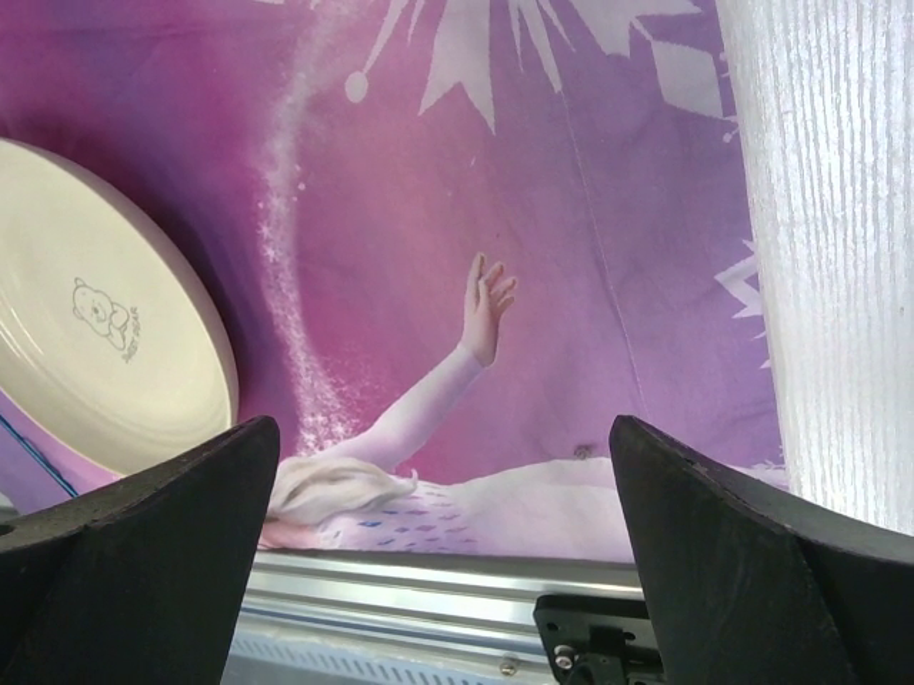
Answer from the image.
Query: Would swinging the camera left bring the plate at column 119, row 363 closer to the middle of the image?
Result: yes
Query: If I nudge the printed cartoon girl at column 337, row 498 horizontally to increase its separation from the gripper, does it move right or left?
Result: left
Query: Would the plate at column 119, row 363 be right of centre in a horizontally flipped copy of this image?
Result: yes
